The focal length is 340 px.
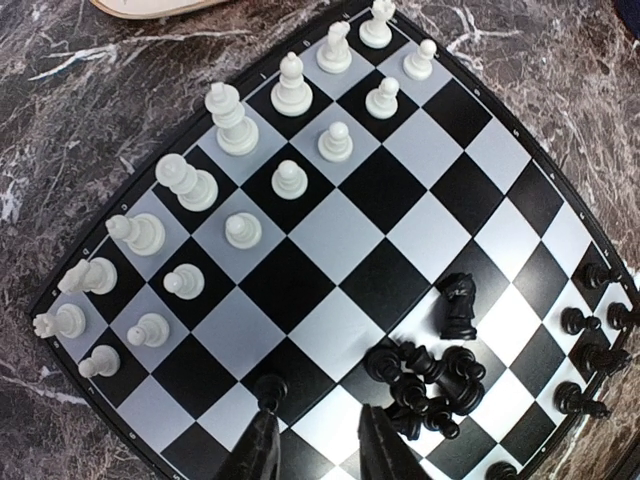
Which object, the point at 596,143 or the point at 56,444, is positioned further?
the point at 596,143

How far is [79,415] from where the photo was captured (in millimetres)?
156

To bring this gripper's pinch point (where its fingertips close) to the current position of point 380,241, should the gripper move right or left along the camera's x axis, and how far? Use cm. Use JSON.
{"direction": "right", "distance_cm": 2.9}

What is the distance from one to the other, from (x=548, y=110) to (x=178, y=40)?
0.25 m

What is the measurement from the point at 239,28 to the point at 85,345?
202 millimetres

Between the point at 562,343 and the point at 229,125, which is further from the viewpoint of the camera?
the point at 562,343

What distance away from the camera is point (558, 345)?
0.15 metres

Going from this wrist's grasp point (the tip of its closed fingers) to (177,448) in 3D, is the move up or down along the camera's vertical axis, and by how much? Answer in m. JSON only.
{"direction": "down", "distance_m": 0.050}

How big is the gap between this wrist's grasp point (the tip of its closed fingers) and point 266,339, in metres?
0.06

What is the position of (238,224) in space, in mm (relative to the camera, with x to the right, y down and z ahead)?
(-28, -7, 131)

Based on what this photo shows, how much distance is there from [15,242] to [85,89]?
109mm

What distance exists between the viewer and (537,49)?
189mm

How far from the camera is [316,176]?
156mm

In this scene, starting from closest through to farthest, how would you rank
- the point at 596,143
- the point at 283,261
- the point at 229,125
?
the point at 229,125 → the point at 283,261 → the point at 596,143

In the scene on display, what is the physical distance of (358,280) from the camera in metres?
0.15

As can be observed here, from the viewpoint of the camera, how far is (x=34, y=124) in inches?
6.76

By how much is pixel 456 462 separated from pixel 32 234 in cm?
27.9

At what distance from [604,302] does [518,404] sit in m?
0.09

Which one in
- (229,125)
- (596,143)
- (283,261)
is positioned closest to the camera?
(229,125)

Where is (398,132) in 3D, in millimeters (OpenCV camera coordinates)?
(43, -53, 160)

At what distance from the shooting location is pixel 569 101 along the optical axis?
0.19m

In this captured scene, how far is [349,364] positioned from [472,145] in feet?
0.41

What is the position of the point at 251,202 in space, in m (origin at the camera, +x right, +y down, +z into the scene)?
(-0.027, -0.018, 0.154)

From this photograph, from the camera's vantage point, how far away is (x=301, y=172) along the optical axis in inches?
5.93

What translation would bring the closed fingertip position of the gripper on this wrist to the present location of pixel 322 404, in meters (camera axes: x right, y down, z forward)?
(0.003, 0.021, 0.054)

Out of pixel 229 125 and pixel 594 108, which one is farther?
pixel 594 108

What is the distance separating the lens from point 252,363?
147 mm
